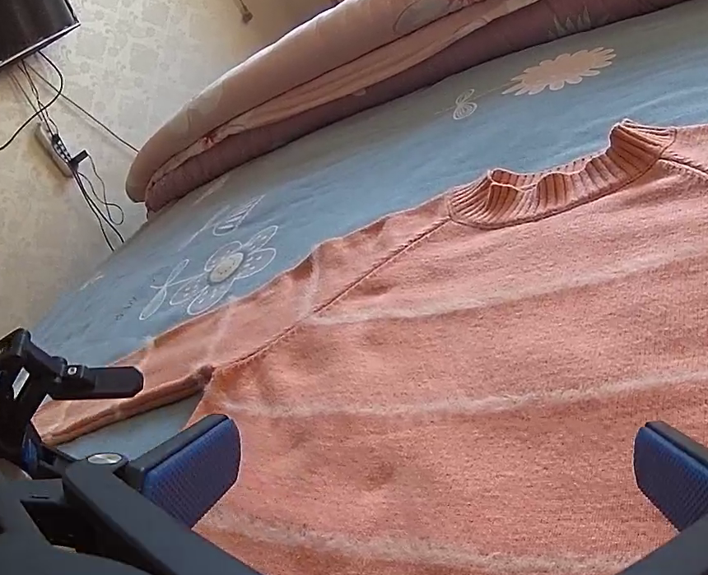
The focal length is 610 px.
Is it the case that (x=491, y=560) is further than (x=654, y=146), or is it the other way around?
(x=654, y=146)

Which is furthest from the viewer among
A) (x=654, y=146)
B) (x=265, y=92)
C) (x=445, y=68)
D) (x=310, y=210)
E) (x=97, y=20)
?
(x=97, y=20)

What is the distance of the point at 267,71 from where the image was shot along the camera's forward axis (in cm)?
114.3

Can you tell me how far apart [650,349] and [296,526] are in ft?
0.63

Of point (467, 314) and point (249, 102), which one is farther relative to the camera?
point (249, 102)

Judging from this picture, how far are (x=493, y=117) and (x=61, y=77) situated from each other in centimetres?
180.3

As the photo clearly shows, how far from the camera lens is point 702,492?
90 mm

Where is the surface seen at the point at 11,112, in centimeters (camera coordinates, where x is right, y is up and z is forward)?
(-115.5, 56.4, 174.8)

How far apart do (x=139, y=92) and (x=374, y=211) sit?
6.136 ft

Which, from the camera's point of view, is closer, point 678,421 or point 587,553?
point 587,553

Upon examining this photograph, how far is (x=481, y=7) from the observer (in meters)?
0.88

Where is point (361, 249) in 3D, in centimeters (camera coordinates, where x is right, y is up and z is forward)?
(0.7, 3.3, 53.7)

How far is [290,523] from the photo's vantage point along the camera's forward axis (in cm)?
29.6

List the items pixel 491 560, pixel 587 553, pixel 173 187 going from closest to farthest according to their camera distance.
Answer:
pixel 587 553 → pixel 491 560 → pixel 173 187

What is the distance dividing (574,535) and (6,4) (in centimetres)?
215.4

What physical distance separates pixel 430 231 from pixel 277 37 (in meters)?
2.52

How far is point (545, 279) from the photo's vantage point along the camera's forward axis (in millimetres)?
354

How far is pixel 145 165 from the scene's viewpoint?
1466mm

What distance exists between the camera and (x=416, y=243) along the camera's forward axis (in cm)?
48.6

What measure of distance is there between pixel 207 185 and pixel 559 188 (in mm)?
1085

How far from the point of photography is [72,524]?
8.1cm

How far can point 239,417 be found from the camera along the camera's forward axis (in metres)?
0.42

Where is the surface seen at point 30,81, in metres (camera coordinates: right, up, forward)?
(-1.125, 0.684, 1.806)
